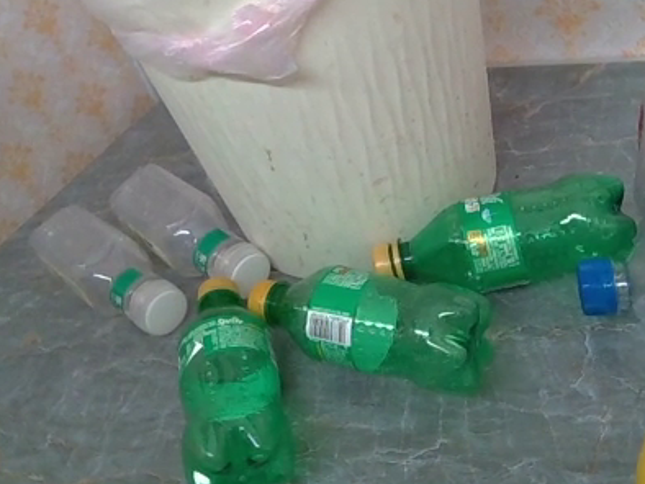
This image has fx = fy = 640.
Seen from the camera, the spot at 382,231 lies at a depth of 44.3cm.
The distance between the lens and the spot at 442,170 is 43.2cm.
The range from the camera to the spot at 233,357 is 38.0cm.
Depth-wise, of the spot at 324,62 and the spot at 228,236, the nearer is the spot at 324,62.
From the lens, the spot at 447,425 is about 36.6cm away.
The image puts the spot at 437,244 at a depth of 41.1cm.
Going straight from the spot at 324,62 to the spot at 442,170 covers 12.5cm.
